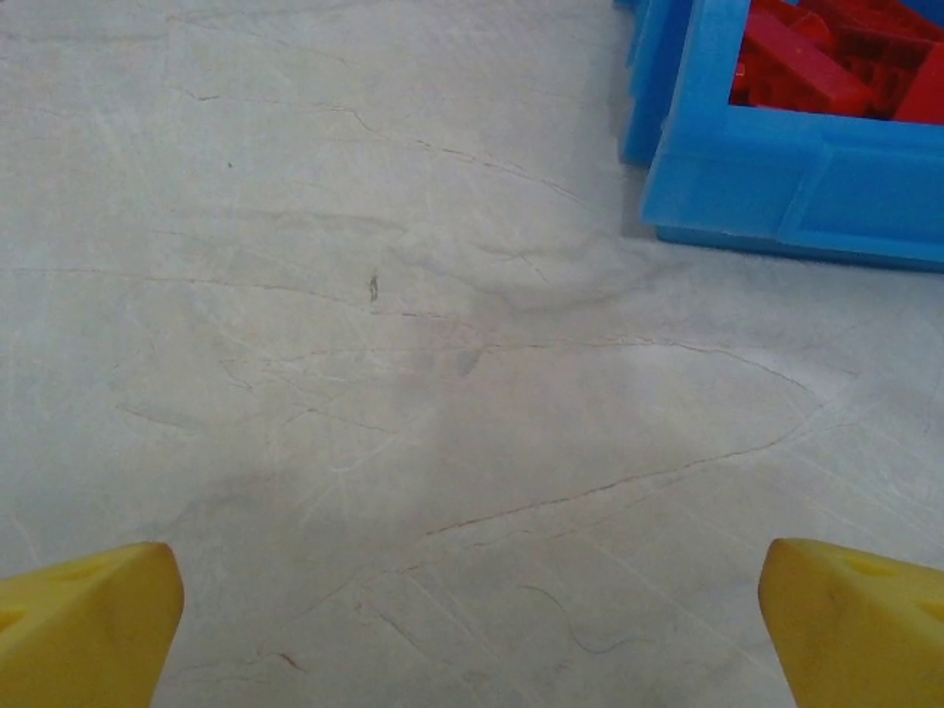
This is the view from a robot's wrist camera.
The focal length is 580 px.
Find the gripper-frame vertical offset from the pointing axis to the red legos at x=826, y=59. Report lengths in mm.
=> up 78 millimeters
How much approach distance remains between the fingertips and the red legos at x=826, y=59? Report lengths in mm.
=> 167 millimeters
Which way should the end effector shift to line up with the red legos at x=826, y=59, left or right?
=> right
